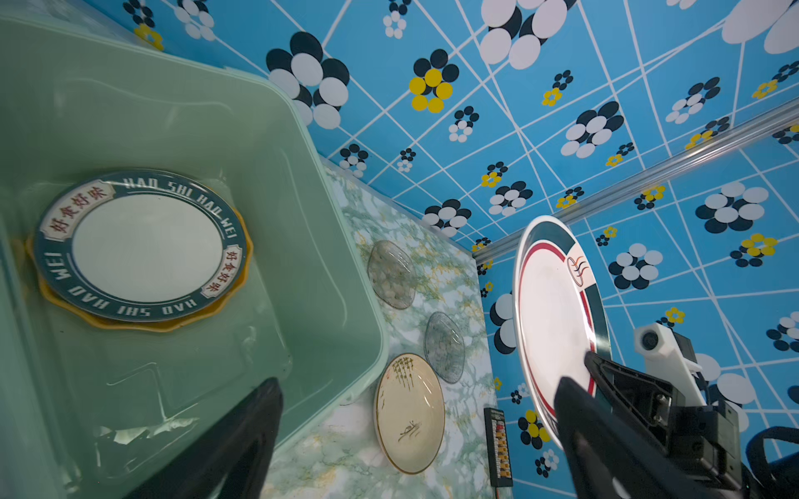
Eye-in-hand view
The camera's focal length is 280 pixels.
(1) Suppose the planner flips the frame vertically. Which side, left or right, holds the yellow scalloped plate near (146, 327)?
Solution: left
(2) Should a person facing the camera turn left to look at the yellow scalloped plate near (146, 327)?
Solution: no
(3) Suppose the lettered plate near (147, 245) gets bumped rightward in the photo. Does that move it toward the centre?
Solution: yes
